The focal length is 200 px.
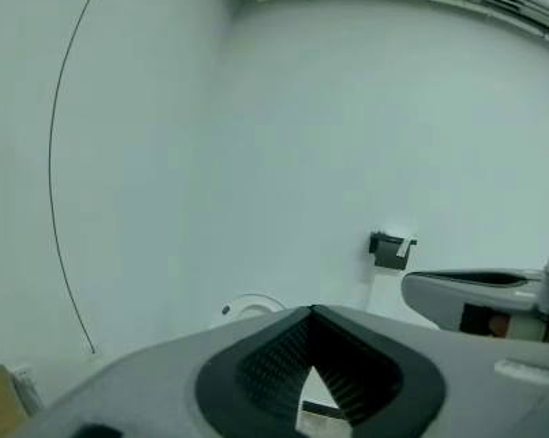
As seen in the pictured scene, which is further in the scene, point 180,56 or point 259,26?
point 259,26

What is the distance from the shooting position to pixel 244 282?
1.003 meters

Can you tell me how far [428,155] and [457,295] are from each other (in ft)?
2.815

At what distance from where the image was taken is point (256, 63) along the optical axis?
95.4 cm

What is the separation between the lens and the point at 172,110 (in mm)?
879

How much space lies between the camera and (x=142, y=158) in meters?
0.809

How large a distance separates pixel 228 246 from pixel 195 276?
29.3 cm

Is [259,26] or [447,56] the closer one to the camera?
[447,56]

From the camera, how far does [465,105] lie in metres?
0.601

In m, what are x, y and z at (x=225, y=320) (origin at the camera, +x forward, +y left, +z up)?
(0.708, 0.184, -0.369)

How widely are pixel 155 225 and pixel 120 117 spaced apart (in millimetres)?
506

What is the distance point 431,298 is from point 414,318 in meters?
0.843

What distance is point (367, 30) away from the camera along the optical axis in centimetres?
73.6

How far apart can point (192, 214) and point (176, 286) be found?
1.409 feet

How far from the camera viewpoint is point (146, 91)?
2.391 ft

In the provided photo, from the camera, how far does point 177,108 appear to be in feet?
2.970

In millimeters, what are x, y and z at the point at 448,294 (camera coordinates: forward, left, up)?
(90, -99, -45)

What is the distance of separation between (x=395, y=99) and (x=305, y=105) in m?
0.409

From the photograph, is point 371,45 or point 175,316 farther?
point 175,316

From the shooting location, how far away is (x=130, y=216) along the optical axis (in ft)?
2.665

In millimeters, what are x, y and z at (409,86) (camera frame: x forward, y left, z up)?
(691, -585, 595)
